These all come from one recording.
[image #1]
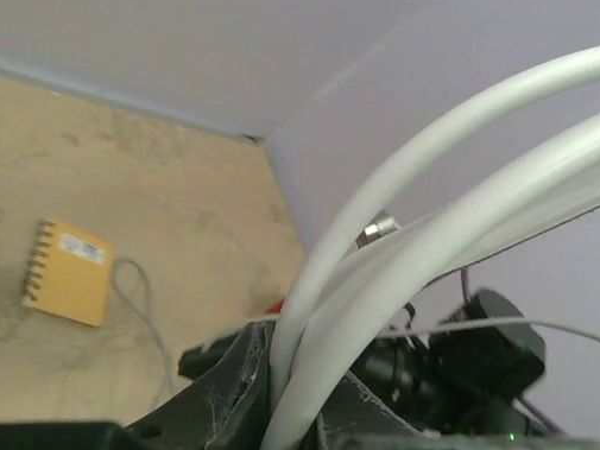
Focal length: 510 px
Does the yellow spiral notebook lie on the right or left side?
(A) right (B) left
(B) left

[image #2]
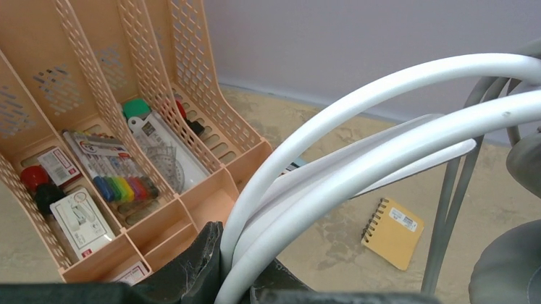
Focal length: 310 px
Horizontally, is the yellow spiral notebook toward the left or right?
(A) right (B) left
(A) right

